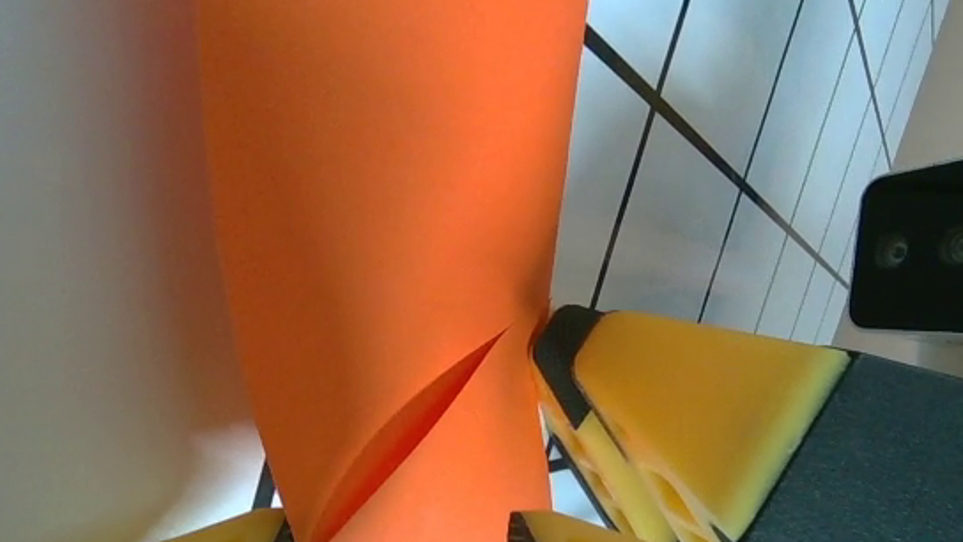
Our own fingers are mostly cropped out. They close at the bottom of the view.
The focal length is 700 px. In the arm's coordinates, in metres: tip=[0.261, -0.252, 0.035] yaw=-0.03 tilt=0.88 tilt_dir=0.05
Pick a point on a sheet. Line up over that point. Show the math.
Sheet: pixel (383, 211)
Spot straight below the gripper: (327, 492)
Offset right in the image ≈ 0.018 m
Offset up in the image ≈ 0.038 m
Image right, in the arm's axes = (cos(yaw), sin(yaw)) = (cos(-0.03), sin(-0.03)) = (1.000, -0.030)
Image up, in the arm's axes = (-sin(yaw), cos(yaw)) = (0.030, 1.000)
Move = offset right × image right + offset up × image up = 0.018 × (1.000, -0.030) + 0.038 × (0.030, 1.000) = (0.019, 0.037) m
Goal = tip + move = (0.261, -0.252) + (0.019, 0.037) = (0.280, -0.215) m
Length of the move = √(0.019² + 0.037²) = 0.042 m
Lined up already (within 0.02 m)? 0.042 ≥ 0.02, so no
